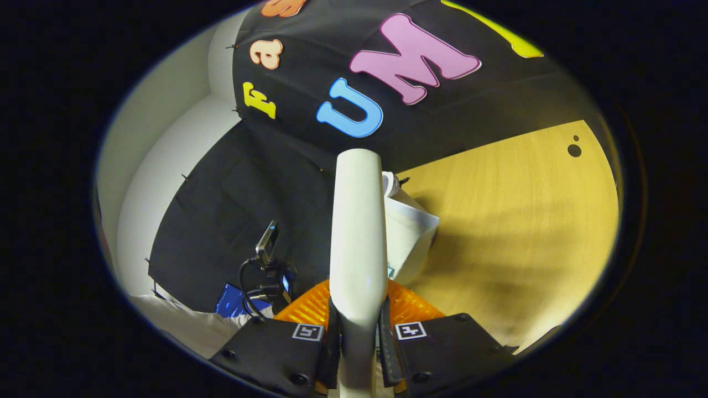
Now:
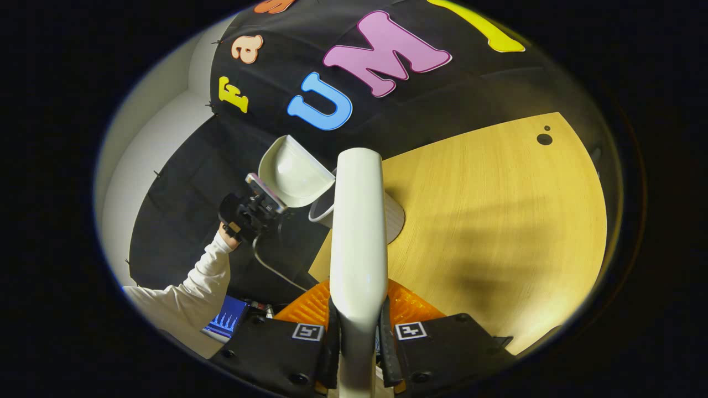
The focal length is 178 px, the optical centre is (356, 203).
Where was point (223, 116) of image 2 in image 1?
[250, 121]
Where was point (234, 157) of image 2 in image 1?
[264, 162]
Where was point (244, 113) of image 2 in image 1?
[272, 119]
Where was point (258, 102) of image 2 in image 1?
[286, 108]
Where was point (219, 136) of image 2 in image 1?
[248, 141]
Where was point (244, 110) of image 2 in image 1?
[272, 116]
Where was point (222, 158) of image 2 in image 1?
[252, 163]
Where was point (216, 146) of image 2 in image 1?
[245, 151]
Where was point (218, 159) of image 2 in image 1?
[247, 164]
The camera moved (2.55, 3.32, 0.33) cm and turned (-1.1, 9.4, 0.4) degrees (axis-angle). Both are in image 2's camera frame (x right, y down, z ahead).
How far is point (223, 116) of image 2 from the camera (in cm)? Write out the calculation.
Same point in image 1: (250, 121)
Lens distortion: too large to triangulate
Depth by eye ≈ 136.4 cm
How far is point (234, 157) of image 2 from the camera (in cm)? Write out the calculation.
Same point in image 1: (264, 162)
Lens distortion: too large to triangulate
Depth by eye ≈ 155.5 cm
